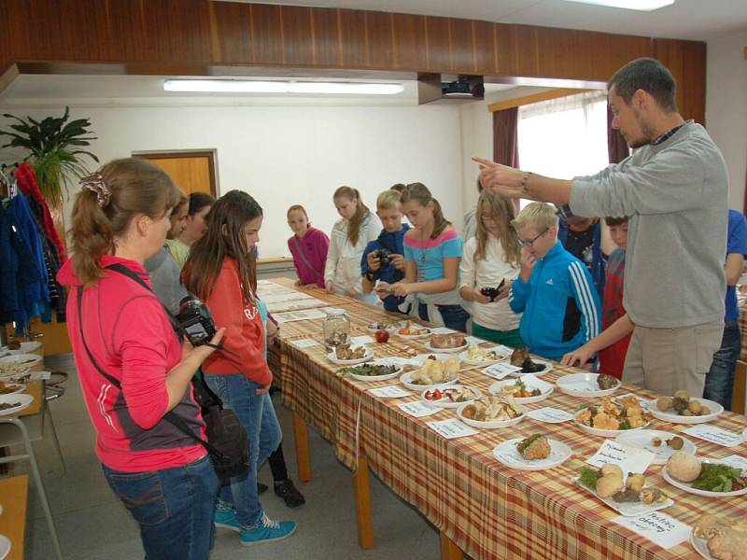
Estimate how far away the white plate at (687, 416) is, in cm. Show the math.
Opposite edges: (647, 410), (724, 410)
Actual size ≈ 20.5 cm
Size in pixels = 724 - 647 = 77 px
Focal length ≈ 590 px
Distance = focal length × actual size / size in pixels = 590 × 20.5 / 77 = 157.1 cm
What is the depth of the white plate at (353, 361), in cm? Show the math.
Opposite edges: (327, 359), (374, 356)
Actual size ≈ 19.1 cm
Size in pixels = √((374 - 327)² + (359 - 356)²) = 47 px
Distance = focal length × actual size / size in pixels = 590 × 19.1 / 47 = 239.8 cm
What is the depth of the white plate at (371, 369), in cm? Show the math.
Opposite edges: (346, 373), (403, 366)
Actual size ≈ 21.2 cm
Size in pixels = √((403 - 346)² + (373 - 366)²) = 57 px
Distance = focal length × actual size / size in pixels = 590 × 21.2 / 57 = 219.4 cm
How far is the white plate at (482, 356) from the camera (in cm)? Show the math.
Opposite edges: (459, 355), (510, 355)
Actual size ≈ 19.6 cm
Size in pixels = 510 - 459 = 51 px
Distance = focal length × actual size / size in pixels = 590 × 19.6 / 51 = 226.7 cm
